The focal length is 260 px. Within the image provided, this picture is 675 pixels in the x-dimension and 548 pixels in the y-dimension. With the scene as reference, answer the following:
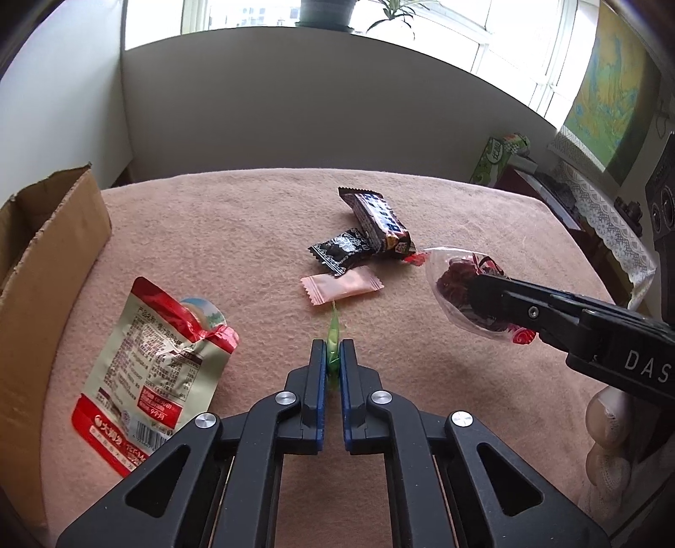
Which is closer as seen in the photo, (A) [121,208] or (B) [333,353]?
(B) [333,353]

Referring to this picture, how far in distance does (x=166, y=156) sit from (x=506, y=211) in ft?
2.425

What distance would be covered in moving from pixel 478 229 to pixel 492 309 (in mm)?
161

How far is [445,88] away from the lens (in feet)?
1.733

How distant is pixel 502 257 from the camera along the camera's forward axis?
0.696 ft

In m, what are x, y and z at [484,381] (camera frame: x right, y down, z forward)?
(0.092, 0.061, 0.129)

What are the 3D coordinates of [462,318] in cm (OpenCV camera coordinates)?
(6.6, 2.0, 11.9)

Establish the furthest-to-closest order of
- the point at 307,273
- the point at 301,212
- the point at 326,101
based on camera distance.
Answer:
1. the point at 326,101
2. the point at 301,212
3. the point at 307,273

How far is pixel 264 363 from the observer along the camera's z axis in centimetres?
12.2

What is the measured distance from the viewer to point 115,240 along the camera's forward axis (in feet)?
0.502

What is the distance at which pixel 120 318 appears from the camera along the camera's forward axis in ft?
0.345

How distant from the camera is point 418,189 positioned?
25.8 centimetres

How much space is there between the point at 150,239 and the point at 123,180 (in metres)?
0.598

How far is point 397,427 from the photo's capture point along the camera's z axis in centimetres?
6.2

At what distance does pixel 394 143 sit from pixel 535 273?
59.3 cm

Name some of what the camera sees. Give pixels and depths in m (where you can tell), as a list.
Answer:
- open cardboard box [50, 261]
- bag [456, 290]: 0.119 m
- chocolate bar [377, 221]: 0.174 m
- green tissue box [498, 160]: 0.663 m
- grey partition wall [317, 105]: 0.531 m
- thin green snack packet [333, 337]: 0.129 m

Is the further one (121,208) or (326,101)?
(326,101)

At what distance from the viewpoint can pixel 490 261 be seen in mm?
114
